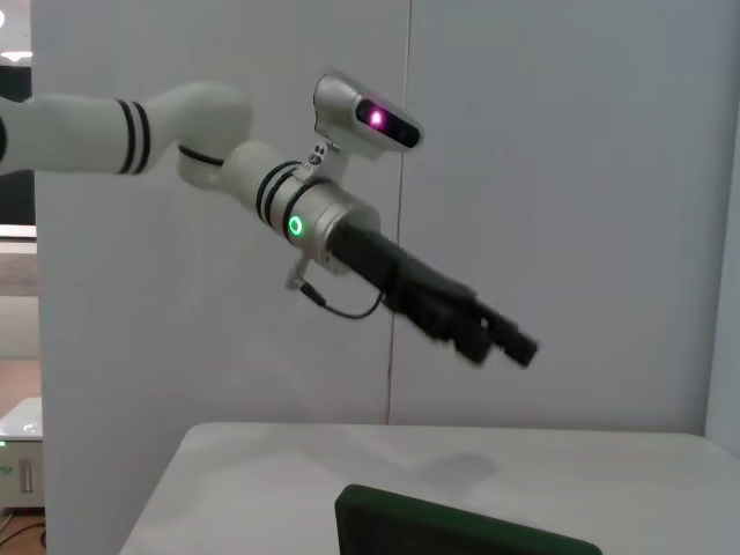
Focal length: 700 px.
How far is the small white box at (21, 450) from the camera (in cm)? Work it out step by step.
Real size ≈ 36.3 cm
Edge pixels: (21, 401), (21, 507)
Apparent size = 507 - 401 = 106 px
Distance = focal length · real size / apparent size = 700 · 36.3 / 106 = 239.7 cm
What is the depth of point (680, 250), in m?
0.819
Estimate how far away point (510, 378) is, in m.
0.829
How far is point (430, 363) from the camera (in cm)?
81.7
